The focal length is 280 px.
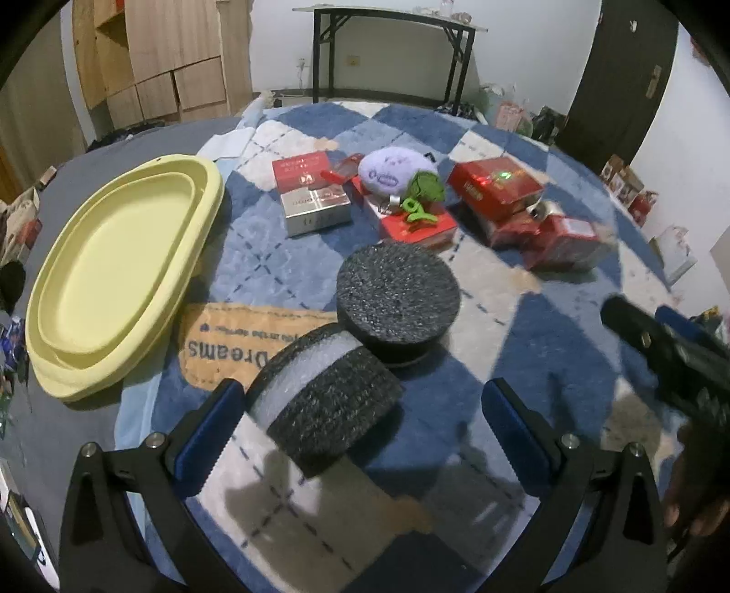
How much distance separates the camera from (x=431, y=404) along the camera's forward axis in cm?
16.5

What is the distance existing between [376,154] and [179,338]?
211 mm

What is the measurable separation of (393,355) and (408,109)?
395 mm

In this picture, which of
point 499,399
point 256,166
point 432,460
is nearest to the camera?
point 499,399

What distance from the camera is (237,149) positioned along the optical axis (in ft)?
0.974

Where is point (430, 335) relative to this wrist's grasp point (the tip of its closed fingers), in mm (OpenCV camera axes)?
(38, -17, 12)

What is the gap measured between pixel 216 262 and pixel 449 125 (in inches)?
14.52

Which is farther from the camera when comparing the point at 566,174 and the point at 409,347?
the point at 566,174

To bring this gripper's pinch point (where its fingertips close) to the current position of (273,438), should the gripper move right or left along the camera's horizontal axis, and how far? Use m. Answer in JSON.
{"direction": "left", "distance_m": 0.037}

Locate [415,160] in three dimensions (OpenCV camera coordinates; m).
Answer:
(0.045, -0.113, 0.203)

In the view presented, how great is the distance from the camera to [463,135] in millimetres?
332

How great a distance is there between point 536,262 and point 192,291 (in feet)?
0.952

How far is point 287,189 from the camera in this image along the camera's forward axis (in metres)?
0.228

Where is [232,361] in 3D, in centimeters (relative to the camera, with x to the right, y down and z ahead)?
(-8.5, 4.0, 17.3)

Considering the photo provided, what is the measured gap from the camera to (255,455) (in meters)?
0.143

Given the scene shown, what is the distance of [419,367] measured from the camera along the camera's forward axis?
17.8 cm

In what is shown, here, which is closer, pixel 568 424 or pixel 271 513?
pixel 271 513

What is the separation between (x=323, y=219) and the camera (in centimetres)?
22.5

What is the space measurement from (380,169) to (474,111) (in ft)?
6.467

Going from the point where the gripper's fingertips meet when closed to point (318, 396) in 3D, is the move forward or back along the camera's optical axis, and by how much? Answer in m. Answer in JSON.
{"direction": "back", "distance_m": 0.022}

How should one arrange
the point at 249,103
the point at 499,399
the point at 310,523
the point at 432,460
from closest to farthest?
1. the point at 499,399
2. the point at 310,523
3. the point at 432,460
4. the point at 249,103

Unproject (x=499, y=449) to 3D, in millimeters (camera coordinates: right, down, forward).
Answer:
(92, 96, 148)

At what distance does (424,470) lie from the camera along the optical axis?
0.471 ft

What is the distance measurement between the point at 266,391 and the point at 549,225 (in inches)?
9.09

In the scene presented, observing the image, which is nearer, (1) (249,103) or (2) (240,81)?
(2) (240,81)

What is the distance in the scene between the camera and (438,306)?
0.150m

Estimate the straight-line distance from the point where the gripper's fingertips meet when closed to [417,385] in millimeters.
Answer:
59
